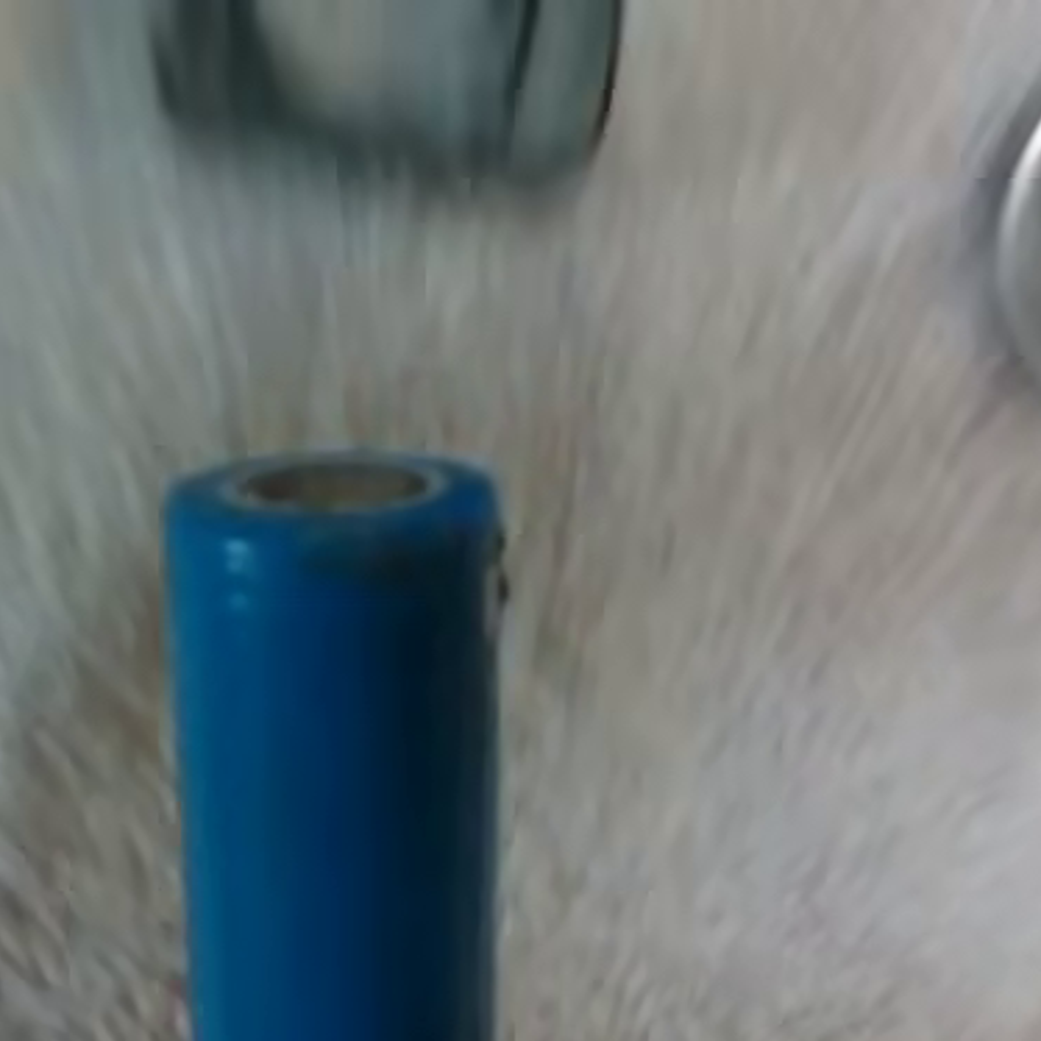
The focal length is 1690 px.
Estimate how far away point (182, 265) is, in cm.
16.6
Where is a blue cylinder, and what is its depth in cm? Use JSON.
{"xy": [332, 577], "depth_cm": 7.2}
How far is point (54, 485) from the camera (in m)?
0.173
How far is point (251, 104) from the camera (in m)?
0.155
